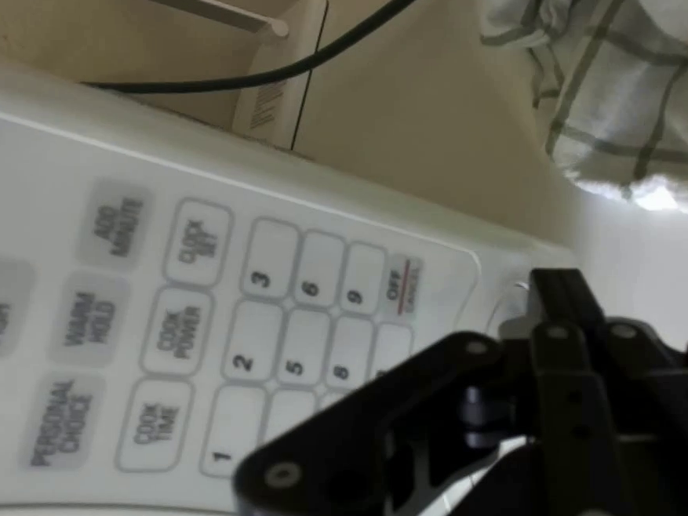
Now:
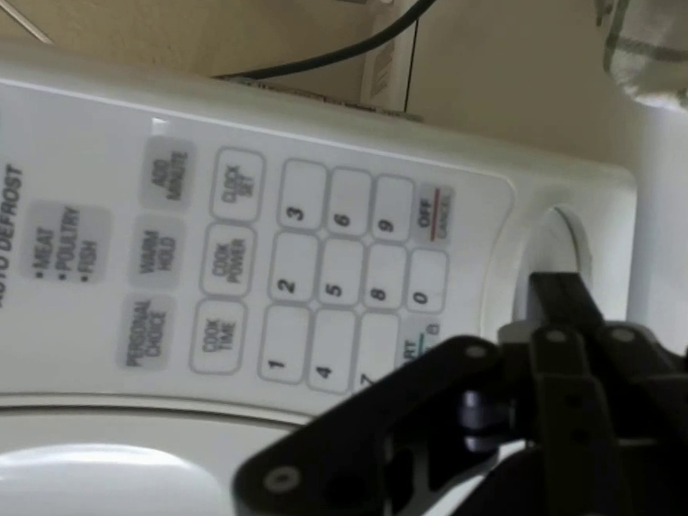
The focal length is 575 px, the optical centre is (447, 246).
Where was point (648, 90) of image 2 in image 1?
[589, 177]
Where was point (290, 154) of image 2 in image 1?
[262, 211]
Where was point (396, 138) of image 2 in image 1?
[371, 203]
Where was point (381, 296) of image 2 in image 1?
[344, 375]
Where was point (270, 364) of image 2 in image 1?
[215, 456]
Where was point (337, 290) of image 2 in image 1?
[298, 368]
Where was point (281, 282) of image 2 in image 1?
[237, 358]
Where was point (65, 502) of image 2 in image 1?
out of view
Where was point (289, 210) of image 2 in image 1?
[254, 275]
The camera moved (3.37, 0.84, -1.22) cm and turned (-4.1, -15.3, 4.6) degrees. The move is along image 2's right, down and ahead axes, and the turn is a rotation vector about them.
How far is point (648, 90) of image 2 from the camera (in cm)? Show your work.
Same point in image 1: (589, 177)
Lens distortion: small
Without the rotation = (589, 177) rotated by (4.1, 15.3, -4.6) degrees = (762, 105)
Disparity in x = 762 − 648 = 114 px
Pixels from centre = 762 − 447 = 315 px
Depth = (focal length × move right − pixels from centre × move ahead) ÷ disparity = (575 × 3.37 − 315 × (-1.22)) ÷ 114 = (1937.75 − (-384.3)) ÷ 114 = 2322.05 ÷ 114 = 20.4 cm
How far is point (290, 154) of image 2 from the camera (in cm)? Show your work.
Same point in image 1: (262, 211)
Lens distortion: small
Without the rotation = (262, 211) rotated by (4.1, 15.3, -4.6) degrees = (417, 180)
Disparity in x = 417 − 290 = 127 px
Pixels from centre = 417 − 447 = -30 px
Depth = (focal length × move right − pixels from centre × move ahead) ÷ disparity = (575 × 3.37 − (-30) × (-1.22)) ÷ 127 = (1937.75 − 36.6) ÷ 127 = 1901.15 ÷ 127 = 15.0 cm
